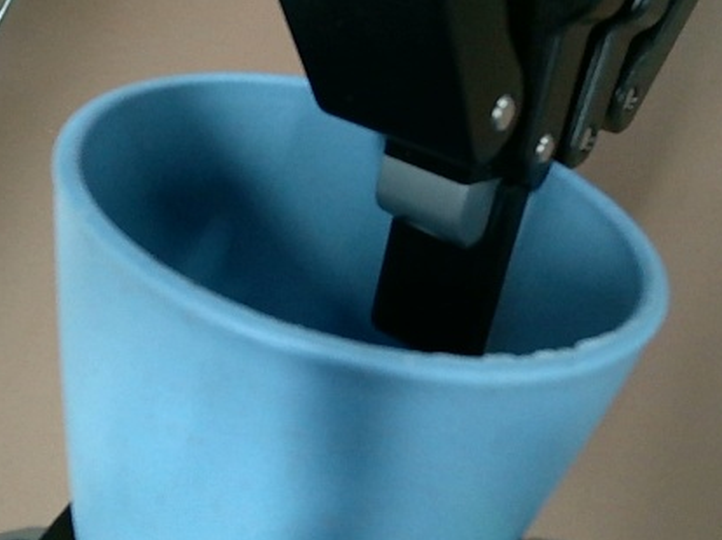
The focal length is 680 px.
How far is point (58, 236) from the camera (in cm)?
11.5
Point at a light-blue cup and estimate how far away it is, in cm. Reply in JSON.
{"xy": [288, 472], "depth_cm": 9.8}
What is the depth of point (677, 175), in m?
0.41
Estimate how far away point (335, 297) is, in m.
0.16
